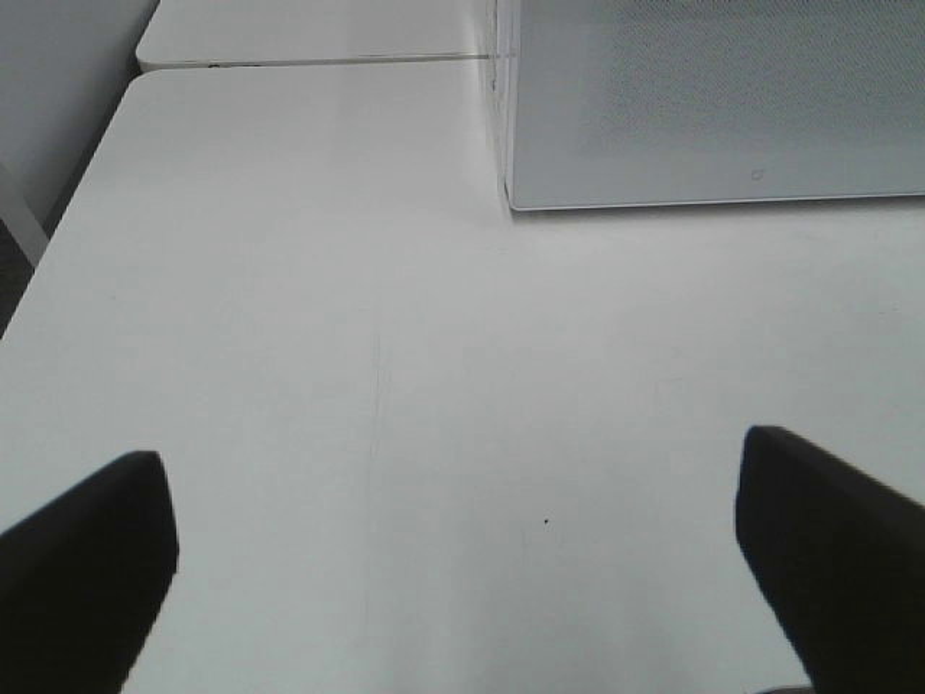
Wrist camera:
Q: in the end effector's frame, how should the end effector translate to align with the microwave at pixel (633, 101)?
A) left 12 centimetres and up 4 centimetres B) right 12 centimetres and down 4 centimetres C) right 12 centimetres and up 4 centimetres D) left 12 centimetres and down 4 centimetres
C)
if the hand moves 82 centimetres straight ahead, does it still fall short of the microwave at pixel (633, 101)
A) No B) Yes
A)
